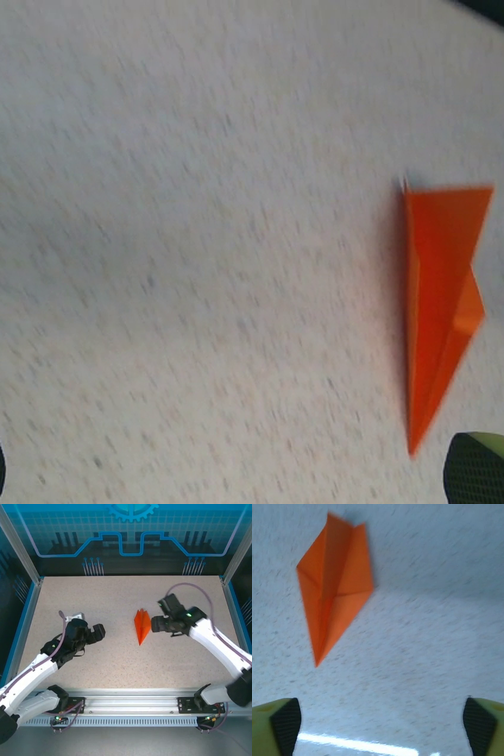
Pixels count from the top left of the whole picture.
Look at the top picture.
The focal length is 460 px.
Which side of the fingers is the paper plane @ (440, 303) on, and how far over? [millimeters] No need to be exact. right by 157 mm
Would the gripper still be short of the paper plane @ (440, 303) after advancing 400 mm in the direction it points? no
